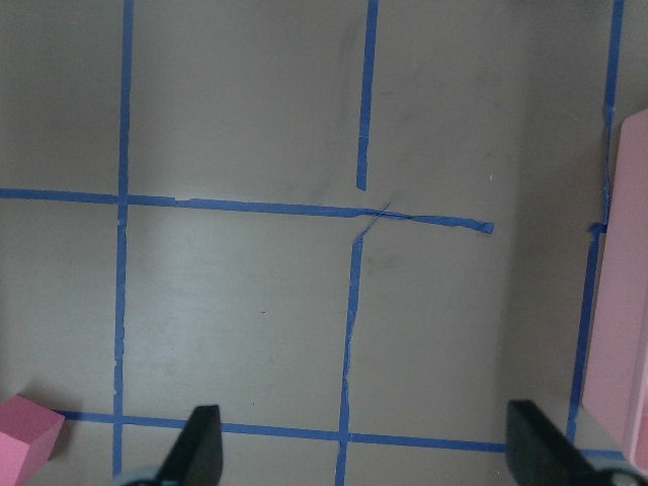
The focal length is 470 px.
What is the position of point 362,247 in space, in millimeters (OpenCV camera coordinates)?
(39, 3, 481)

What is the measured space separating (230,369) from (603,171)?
1.413 ft

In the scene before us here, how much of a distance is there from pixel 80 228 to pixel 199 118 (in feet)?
0.557

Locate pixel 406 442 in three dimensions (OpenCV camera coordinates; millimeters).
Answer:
(86, 211, 500)

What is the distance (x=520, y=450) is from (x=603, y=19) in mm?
472

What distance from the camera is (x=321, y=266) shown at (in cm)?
48.5

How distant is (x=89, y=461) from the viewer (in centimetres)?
51.5

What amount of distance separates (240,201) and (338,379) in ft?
0.695

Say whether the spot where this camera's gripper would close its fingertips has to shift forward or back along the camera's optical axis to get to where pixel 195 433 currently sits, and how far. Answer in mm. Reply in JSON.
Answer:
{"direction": "back", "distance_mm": 34}

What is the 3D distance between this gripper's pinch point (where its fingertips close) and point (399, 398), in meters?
0.357

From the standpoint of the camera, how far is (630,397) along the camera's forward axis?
0.397 m

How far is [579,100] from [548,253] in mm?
153

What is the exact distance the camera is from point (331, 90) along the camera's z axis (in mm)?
467

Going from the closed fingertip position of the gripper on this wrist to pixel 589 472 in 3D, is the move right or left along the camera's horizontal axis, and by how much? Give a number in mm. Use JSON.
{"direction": "right", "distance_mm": 50}

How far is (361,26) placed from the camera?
0.460m

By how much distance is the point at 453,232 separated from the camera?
47.7 centimetres

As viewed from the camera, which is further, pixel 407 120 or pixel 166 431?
pixel 166 431

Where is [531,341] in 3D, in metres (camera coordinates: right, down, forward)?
(0.213, 0.100, 0.485)

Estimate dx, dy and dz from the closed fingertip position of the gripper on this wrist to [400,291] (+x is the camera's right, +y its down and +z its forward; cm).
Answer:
(6.5, -1.0, 32.4)

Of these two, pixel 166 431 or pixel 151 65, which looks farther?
pixel 166 431

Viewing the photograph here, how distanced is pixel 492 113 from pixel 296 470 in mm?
424

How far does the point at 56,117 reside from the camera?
478 mm

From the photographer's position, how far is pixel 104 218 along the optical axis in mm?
487

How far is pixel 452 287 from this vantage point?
0.482 metres
